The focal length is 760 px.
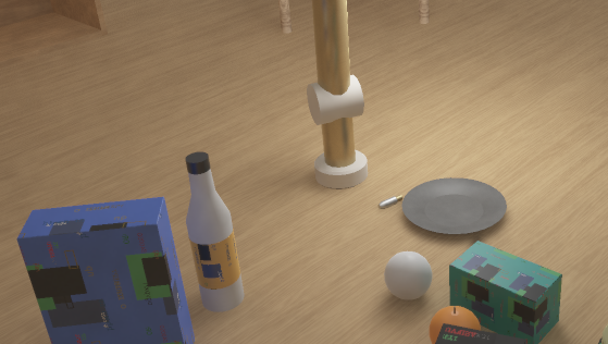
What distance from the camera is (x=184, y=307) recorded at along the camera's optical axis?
986 mm

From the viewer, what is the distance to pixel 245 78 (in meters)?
1.82

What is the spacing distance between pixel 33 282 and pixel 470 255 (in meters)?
0.54

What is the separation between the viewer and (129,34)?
2.19 m

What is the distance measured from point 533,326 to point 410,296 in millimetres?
174

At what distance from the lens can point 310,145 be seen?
148.9 centimetres

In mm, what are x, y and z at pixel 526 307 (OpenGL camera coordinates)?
(274, -167, -922)

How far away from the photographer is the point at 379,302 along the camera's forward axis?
1.06m

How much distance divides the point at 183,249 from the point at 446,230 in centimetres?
41.6

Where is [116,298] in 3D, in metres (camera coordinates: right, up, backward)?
(-0.221, -0.150, -0.925)

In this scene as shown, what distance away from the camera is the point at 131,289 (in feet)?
3.01

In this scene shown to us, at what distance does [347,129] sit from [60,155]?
62.1 centimetres

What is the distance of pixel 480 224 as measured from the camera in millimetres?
1175

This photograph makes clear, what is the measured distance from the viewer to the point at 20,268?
1226 millimetres
